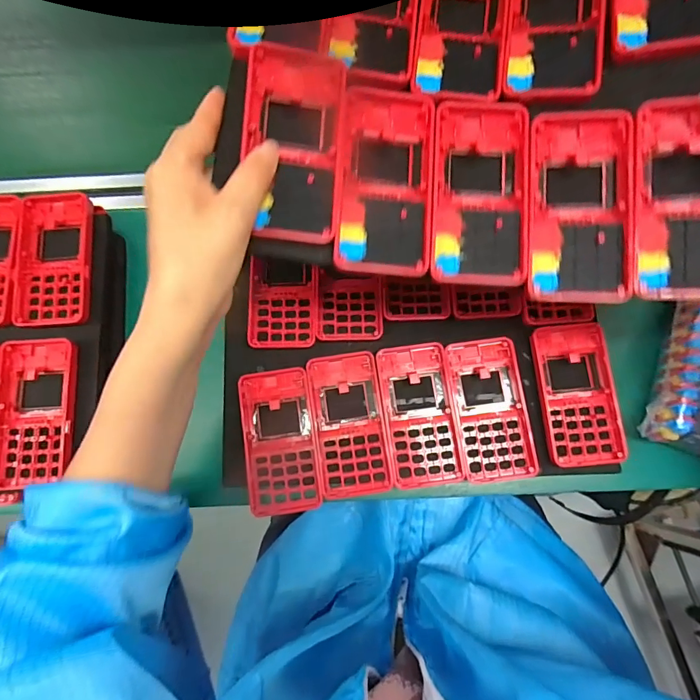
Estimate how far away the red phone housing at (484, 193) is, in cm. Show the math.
Opposite edges: (483, 102), (476, 285)
True span: about 12.2 cm
Apparent span = sqrt((483 - 476)^2 + (285 - 102)^2) = 183 px
Focal length: about 430 px
Distance = focal length * true span / apparent span = 430 * 12.2 / 183 = 28.7 cm
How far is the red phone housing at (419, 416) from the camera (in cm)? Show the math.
Opposite edges: (407, 346), (430, 487)
True span: about 12.5 cm
Apparent span = sqrt((430 - 407)^2 + (487 - 346)^2) = 143 px
Distance = focal length * true span / apparent span = 430 * 12.5 / 143 = 37.6 cm
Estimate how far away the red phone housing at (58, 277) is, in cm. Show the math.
Opposite edges: (56, 194), (49, 326)
True span: about 12.0 cm
Apparent span = sqrt((56 - 49)^2 + (326 - 194)^2) = 132 px
Distance = focal length * true span / apparent span = 430 * 12.0 / 132 = 39.1 cm
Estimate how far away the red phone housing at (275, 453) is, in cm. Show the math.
Opposite edges: (270, 370), (288, 514)
True span: about 12.8 cm
Apparent span = sqrt((288 - 270)^2 + (514 - 370)^2) = 145 px
Distance = focal length * true span / apparent span = 430 * 12.8 / 145 = 38.0 cm
